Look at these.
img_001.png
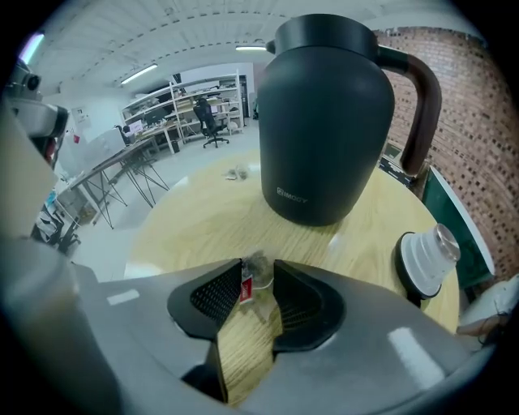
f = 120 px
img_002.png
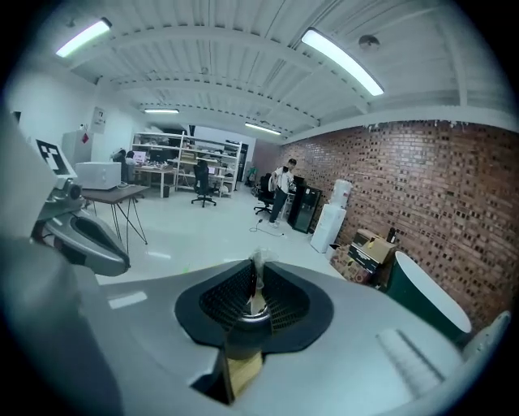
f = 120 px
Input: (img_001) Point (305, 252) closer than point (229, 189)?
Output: Yes.
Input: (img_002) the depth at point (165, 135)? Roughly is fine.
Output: ~3448 millimetres.
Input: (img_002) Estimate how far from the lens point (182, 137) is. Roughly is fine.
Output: ~3322 millimetres.
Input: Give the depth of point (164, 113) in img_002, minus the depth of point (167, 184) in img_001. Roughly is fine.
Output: 1593 millimetres.
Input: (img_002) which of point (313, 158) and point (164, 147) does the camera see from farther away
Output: Point (164, 147).
